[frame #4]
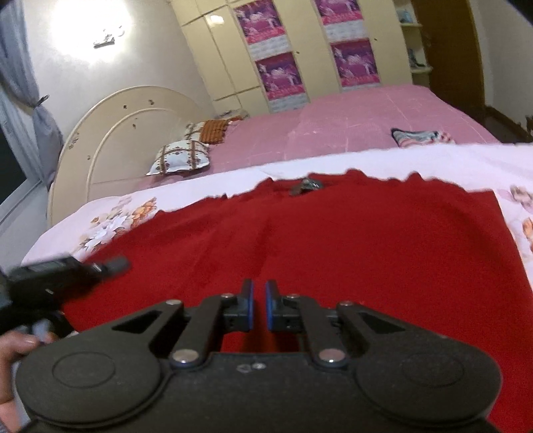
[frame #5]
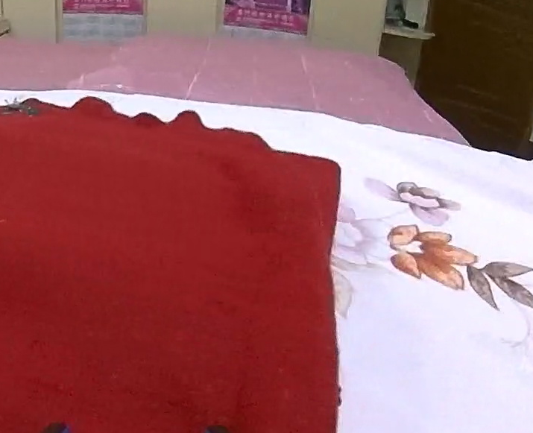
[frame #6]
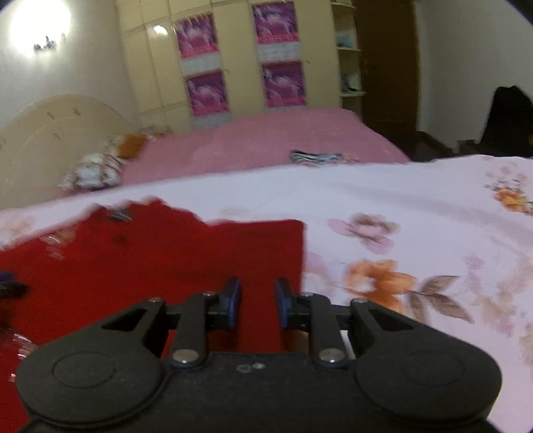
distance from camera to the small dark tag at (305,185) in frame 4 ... 30.0 cm
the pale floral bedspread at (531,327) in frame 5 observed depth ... 24.6 cm
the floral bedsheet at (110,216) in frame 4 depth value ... 50.2 cm
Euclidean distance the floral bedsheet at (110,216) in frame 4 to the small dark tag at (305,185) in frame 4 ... 45.3 cm
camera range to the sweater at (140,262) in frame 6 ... 16.5 cm
